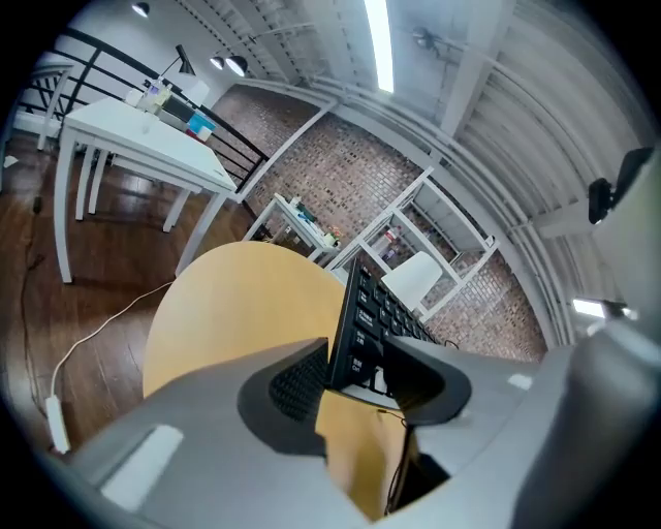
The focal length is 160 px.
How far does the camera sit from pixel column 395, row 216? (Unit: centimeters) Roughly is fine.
Looks like 152 cm.
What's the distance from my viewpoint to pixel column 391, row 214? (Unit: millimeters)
Estimated at 1469 mm.
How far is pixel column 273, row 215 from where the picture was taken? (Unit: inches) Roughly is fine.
I'd estimate 95 in.
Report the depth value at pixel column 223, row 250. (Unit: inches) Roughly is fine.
The camera is 14 in from pixel column 223, row 250.
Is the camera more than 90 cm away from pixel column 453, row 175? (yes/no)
Yes
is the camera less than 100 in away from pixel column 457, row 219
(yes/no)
Yes
